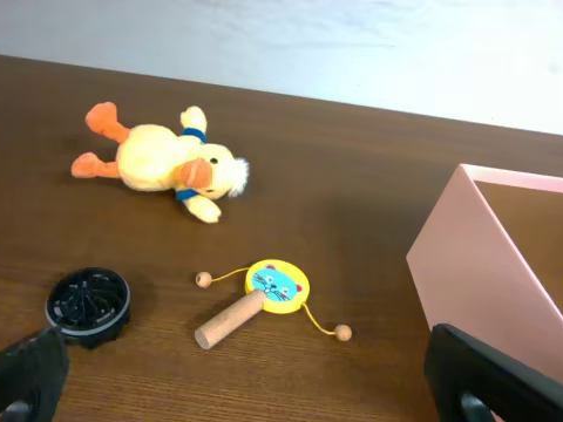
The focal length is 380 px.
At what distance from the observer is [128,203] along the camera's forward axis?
1.129 feet

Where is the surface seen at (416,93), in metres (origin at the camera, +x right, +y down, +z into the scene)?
(0.208, -0.182, 0.607)

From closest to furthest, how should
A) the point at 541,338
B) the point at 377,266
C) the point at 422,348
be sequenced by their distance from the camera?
the point at 541,338, the point at 422,348, the point at 377,266

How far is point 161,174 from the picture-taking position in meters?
0.331

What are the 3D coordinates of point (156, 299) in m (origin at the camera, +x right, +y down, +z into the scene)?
(-0.091, 0.065, 0.271)

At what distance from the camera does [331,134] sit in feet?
1.714

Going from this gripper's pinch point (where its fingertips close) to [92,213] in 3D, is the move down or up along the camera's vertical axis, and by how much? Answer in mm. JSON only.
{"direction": "up", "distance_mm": 31}

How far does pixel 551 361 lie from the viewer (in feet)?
0.613

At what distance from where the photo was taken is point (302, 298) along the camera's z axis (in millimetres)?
286

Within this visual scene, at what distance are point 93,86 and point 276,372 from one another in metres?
0.470

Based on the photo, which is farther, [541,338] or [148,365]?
[148,365]

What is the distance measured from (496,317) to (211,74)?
503 millimetres

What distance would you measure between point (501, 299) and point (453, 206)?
8.2cm

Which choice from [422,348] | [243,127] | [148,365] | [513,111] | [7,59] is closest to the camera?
[148,365]

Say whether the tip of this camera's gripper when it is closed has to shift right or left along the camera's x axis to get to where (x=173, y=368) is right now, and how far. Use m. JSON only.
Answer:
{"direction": "left", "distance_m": 0.059}

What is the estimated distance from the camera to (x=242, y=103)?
0.550 metres

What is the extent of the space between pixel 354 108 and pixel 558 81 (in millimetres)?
299

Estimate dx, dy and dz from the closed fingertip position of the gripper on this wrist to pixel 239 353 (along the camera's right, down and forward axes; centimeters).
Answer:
(-1.9, 6.1, 15.7)

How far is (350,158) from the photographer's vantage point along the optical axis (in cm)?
48.0

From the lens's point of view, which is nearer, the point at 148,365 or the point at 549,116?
the point at 148,365

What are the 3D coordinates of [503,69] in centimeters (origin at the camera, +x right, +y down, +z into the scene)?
(32.5, -20.8, 58.6)

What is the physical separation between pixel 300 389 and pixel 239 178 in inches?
7.42

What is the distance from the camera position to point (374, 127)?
562 mm

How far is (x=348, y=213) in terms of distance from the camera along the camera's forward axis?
0.391 meters

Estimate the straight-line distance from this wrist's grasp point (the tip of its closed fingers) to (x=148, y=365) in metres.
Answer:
0.169

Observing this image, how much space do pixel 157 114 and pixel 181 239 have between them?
23.4 centimetres
